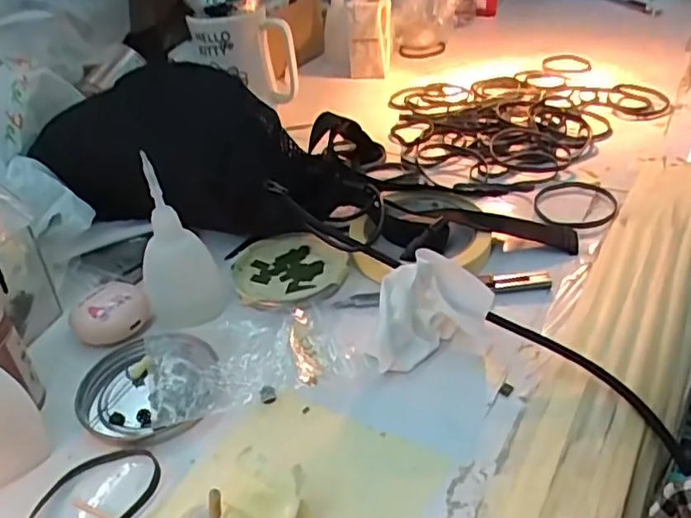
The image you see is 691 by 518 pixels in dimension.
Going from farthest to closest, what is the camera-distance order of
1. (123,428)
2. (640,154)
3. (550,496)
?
1. (640,154)
2. (123,428)
3. (550,496)

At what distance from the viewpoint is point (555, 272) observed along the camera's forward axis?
16.62 inches

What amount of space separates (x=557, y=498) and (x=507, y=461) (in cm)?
2.8

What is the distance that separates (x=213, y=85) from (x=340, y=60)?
35.1 cm

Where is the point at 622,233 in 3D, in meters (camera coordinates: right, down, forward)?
(0.193, -0.018, 0.442)

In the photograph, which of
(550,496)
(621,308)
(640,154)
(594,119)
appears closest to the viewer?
(550,496)

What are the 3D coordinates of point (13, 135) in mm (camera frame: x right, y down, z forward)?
(-258, -96, 492)

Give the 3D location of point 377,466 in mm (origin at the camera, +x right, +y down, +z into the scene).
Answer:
(16, 102, 313)

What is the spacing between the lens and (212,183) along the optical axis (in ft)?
1.550

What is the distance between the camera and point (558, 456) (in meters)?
0.303

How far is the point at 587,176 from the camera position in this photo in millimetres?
521

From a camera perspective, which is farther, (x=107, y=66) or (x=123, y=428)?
(x=107, y=66)

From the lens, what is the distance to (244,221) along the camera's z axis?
478mm

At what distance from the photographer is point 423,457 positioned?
317 millimetres

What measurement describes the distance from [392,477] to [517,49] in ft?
2.948

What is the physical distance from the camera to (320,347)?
0.375 m

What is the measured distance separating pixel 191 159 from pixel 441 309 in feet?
0.757

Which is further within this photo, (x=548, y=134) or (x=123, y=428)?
(x=548, y=134)

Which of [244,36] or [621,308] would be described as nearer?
[621,308]

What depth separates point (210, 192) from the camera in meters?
0.475

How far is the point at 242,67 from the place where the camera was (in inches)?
24.54

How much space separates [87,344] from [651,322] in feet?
1.111

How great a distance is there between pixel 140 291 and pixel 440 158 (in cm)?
28.7
